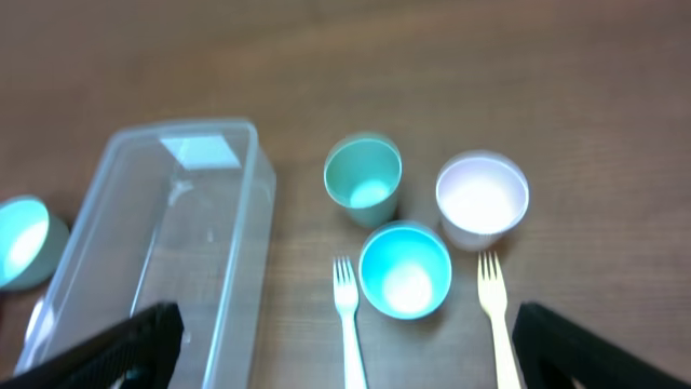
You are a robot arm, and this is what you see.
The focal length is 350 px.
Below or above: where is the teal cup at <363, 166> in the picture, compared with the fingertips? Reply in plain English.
The teal cup at <363, 166> appears above the fingertips in the picture.
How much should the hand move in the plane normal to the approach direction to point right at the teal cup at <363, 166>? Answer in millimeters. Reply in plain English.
To center the teal cup at <363, 166> on the tool axis, the gripper moves 21 mm to the right and 65 mm down.
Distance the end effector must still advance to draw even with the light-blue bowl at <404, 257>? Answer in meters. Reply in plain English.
Along the gripper's pointing direction, the light-blue bowl at <404, 257> lies ahead of the fingertips by 0.222 m.
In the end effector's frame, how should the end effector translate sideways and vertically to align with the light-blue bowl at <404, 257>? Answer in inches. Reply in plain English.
In the end effector's frame, pointing the fingers straight at the light-blue bowl at <404, 257> calls for a shift of 2.4 in to the right and 5.3 in down.
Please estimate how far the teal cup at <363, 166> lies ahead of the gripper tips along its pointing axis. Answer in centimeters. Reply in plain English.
Depth-wise, along the approach, the teal cup at <363, 166> lies in front of the fingers by 29.6 cm.
